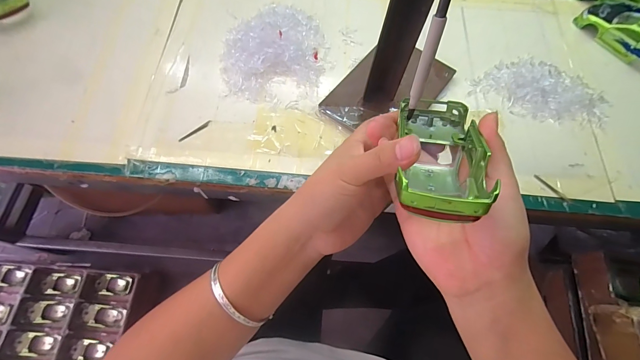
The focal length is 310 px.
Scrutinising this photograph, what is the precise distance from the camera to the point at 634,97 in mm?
381

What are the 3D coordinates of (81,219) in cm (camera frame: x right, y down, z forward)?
(-82.5, 13.5, 106.8)

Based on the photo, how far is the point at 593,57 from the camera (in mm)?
410

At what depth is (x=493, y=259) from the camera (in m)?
0.18

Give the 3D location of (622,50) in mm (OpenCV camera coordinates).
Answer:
(391, -168, 399)

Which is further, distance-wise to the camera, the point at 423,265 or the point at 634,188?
the point at 634,188

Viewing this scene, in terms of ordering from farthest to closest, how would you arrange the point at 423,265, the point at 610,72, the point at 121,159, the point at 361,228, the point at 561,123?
the point at 610,72, the point at 561,123, the point at 121,159, the point at 361,228, the point at 423,265

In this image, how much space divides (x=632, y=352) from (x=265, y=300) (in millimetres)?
386

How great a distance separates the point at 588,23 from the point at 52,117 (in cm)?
67.5

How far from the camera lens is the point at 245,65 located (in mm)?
364

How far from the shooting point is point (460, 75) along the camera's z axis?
1.264ft

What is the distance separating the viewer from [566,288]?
17.28 inches

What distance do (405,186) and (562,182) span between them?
27.8cm

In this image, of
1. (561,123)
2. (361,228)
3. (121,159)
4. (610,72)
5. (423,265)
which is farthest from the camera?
(610,72)

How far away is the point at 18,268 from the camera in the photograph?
34.75 inches

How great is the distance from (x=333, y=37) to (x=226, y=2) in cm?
14.8

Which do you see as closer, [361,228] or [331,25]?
[361,228]

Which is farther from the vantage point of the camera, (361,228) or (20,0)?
(20,0)

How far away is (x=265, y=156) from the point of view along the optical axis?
33.1cm

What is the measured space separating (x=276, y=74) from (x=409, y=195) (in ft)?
0.87

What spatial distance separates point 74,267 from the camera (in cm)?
89.9

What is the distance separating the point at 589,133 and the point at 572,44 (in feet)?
0.47

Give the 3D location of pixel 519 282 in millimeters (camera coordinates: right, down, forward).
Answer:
(116, 60, 179)
